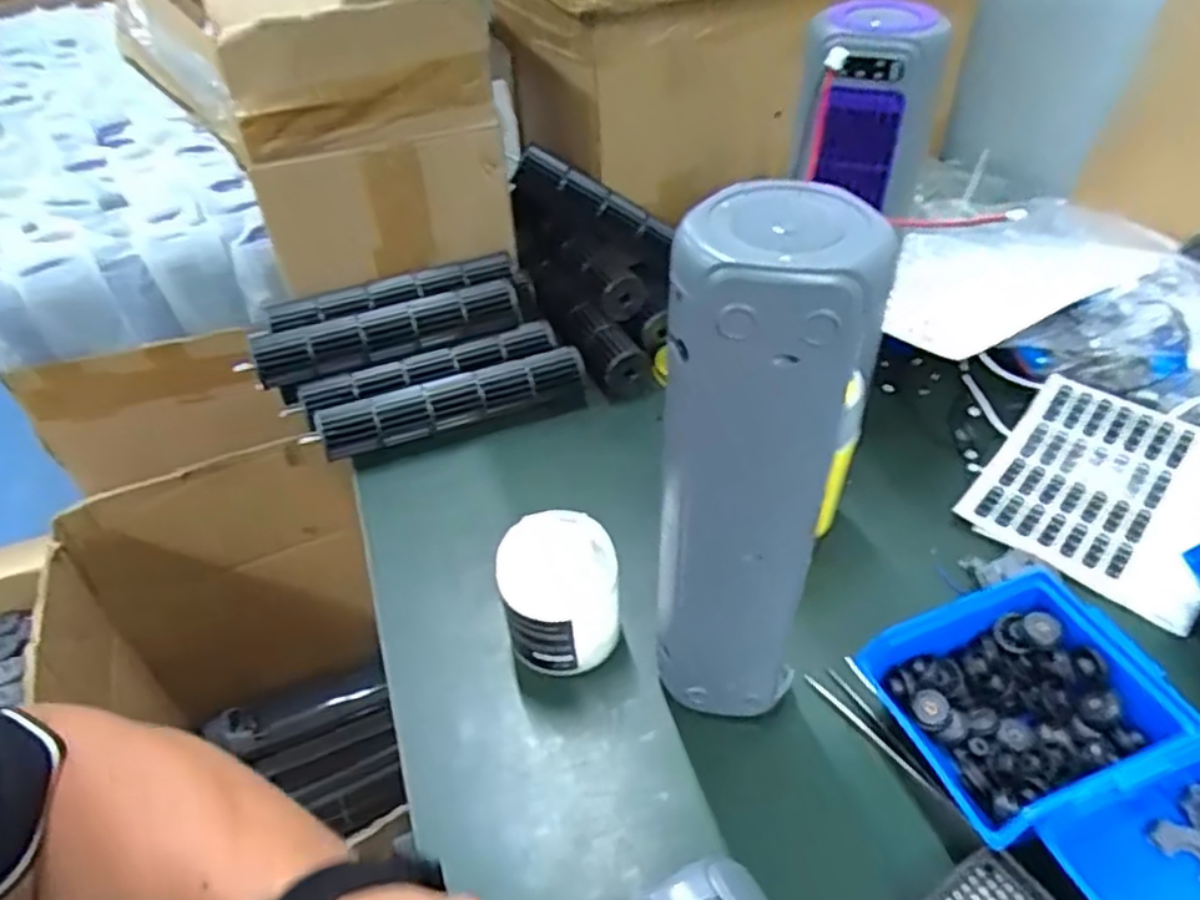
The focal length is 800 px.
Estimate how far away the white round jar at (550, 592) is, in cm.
52.0
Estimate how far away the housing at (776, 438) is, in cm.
40.5
